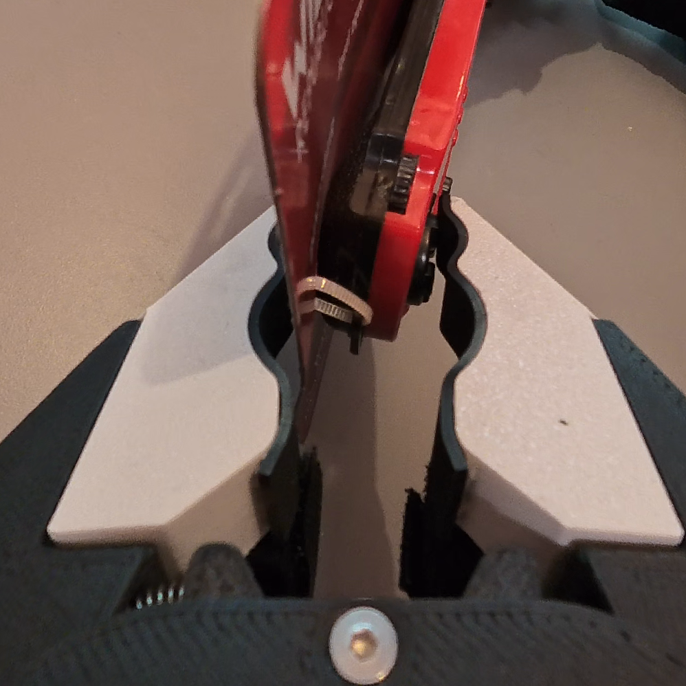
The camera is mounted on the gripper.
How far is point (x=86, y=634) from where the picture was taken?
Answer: approximately 5.6 centimeters
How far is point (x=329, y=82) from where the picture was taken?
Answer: approximately 7.9 centimeters
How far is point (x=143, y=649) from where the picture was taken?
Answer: approximately 5.5 centimeters
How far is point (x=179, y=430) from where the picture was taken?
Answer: approximately 7.8 centimeters
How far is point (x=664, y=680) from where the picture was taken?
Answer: approximately 5.1 centimeters
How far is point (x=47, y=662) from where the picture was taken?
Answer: approximately 5.5 centimeters
